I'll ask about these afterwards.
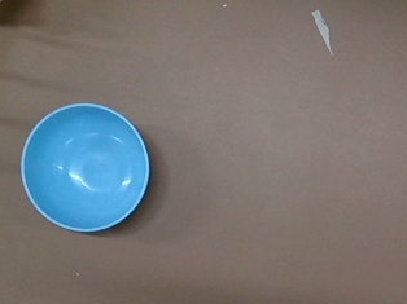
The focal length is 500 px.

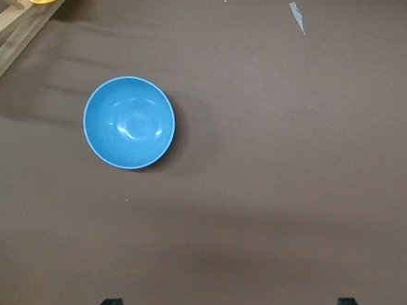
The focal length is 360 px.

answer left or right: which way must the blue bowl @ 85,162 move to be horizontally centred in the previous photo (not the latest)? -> right
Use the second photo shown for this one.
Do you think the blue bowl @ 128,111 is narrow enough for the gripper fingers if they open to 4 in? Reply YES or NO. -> NO
